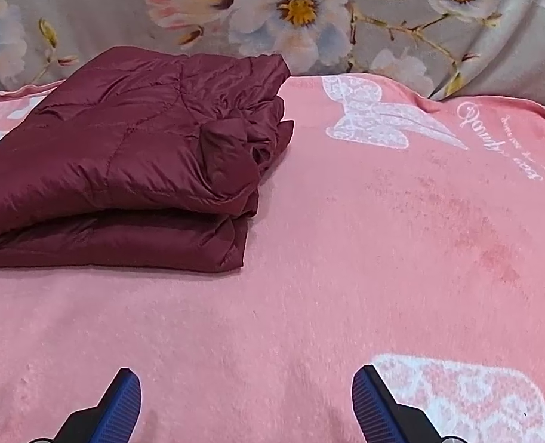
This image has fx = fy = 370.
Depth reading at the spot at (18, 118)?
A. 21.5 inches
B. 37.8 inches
A.
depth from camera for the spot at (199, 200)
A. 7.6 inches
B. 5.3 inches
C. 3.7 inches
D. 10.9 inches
A.
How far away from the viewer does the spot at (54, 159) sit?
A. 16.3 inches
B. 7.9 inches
B.
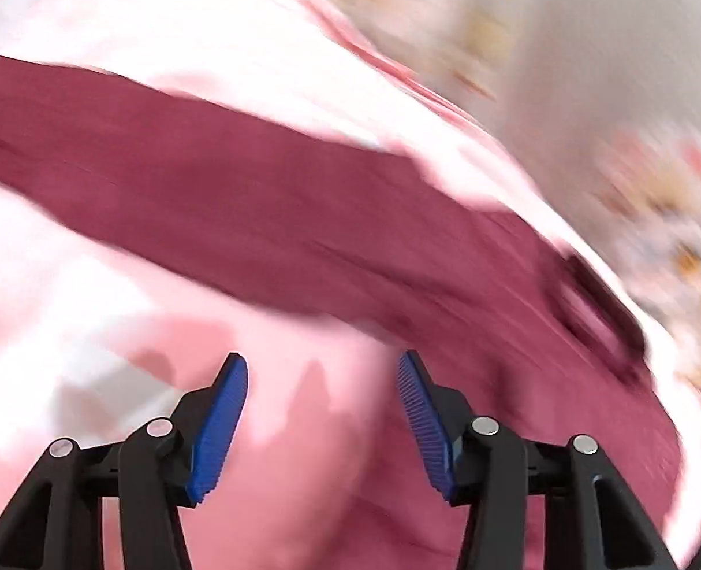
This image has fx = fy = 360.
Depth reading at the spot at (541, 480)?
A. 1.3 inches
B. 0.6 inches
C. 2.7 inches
C.
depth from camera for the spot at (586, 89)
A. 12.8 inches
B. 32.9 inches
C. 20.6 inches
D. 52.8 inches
A.
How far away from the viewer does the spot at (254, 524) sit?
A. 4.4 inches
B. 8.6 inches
A.
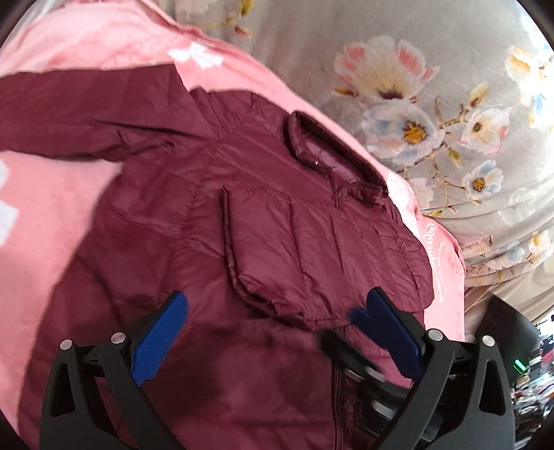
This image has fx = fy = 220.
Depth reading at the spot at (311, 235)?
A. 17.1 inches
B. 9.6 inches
B.
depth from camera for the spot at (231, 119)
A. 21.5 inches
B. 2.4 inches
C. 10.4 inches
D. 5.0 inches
C.
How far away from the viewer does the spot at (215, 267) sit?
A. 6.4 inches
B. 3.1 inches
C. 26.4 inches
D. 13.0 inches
A.
